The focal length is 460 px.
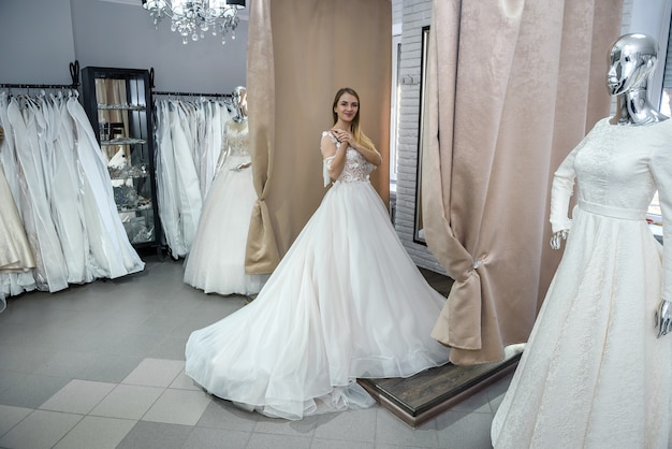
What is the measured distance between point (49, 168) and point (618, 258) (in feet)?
14.7

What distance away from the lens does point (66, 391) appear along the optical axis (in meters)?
2.69

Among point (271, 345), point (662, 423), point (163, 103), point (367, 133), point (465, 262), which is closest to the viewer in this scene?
point (662, 423)

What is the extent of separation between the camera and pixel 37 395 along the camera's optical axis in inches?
104

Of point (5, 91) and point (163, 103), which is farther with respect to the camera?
point (163, 103)

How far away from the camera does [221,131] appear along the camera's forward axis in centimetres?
528

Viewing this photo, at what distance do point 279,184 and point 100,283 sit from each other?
215cm

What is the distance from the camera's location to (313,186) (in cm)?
381

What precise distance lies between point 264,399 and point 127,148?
3.55 m

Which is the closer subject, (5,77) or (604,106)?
(604,106)

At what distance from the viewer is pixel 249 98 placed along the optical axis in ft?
10.7

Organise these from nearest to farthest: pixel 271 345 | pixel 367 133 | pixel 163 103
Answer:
pixel 271 345 → pixel 367 133 → pixel 163 103

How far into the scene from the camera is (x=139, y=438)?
7.47 ft

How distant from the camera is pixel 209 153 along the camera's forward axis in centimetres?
527

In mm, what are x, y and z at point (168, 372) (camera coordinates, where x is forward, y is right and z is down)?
(2879, -1044, 917)

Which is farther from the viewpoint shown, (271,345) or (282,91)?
(282,91)

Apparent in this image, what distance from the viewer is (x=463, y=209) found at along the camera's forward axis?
2.08 m

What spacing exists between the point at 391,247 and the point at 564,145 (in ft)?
3.76

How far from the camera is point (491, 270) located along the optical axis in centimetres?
221

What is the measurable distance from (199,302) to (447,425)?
2.40 meters

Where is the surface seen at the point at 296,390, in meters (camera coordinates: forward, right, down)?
(2.37, -0.20, 0.85)

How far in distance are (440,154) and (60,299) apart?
11.9 ft

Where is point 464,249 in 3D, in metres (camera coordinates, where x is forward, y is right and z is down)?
(2.06, 0.57, 0.11)
